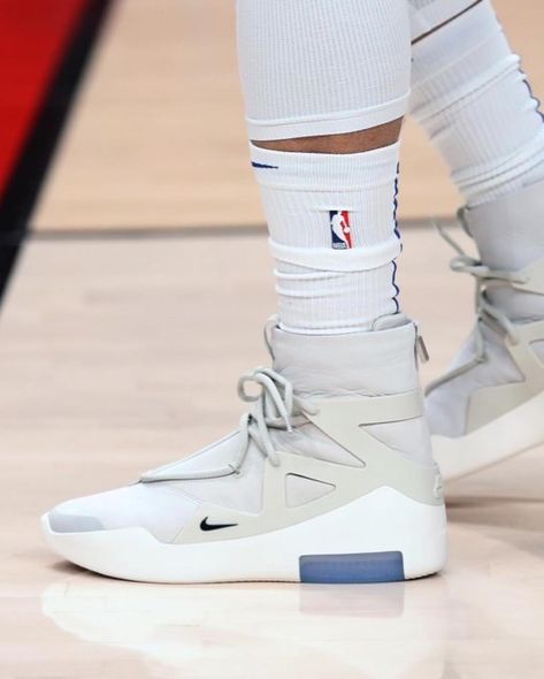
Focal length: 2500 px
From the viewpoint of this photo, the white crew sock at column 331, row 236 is 1.97 metres away.
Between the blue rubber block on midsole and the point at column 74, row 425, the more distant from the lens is the point at column 74, row 425.
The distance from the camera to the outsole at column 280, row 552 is 2.02 metres.
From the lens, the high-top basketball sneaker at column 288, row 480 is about 2.02 metres away.
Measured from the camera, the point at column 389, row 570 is 2.02 metres away.
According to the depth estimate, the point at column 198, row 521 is 2.03 metres from the camera.
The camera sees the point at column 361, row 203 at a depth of 1.96 metres.
